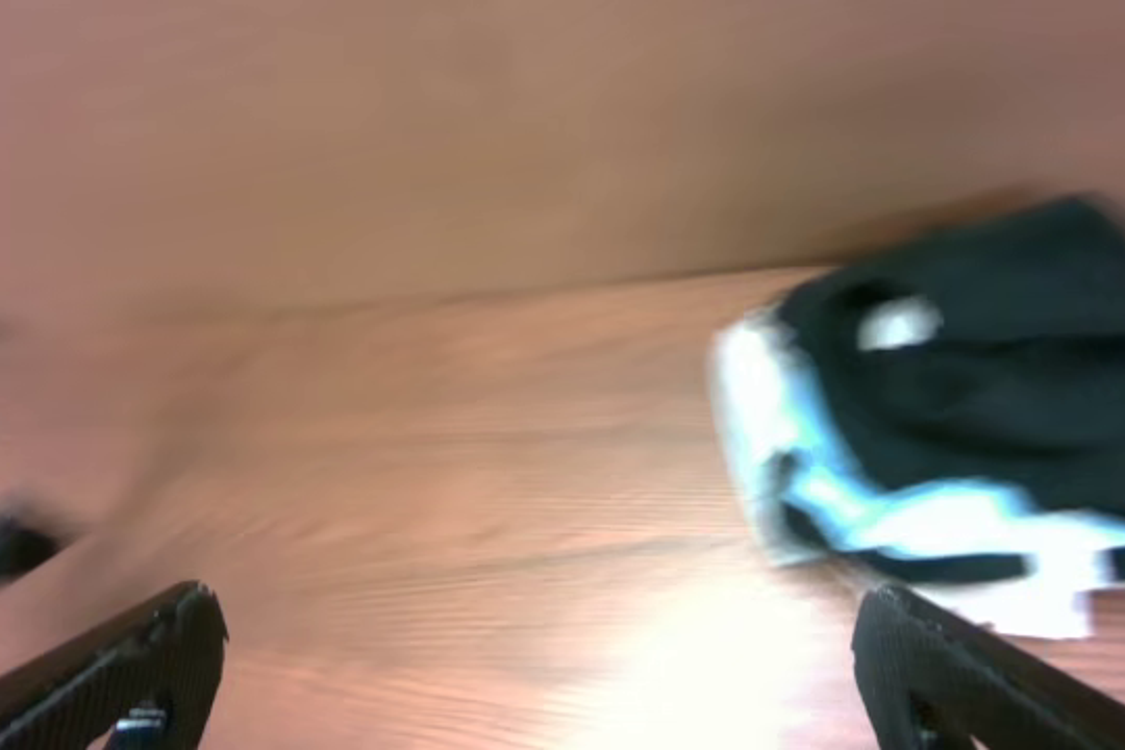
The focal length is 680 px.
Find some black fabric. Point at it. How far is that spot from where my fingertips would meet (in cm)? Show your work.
Where the fingertips would meet: pixel (536, 620), depth: about 9.5 cm
Black fabric: pixel (1051, 394), depth: about 35.1 cm
Forward = object depth - fingertip depth = 35.1 - 9.5 = 25.6 cm
Right of the fingertips: about 26.9 cm
Down from the fingertips: about -2.3 cm
Straight-line distance = sqrt(forward^2 + right^2 + down^2) = sqrt(25.6^2 + 26.9^2 + (-2.3)^2) = 37.2 cm
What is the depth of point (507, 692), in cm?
53.6
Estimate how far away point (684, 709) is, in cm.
49.4
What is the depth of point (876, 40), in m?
0.41
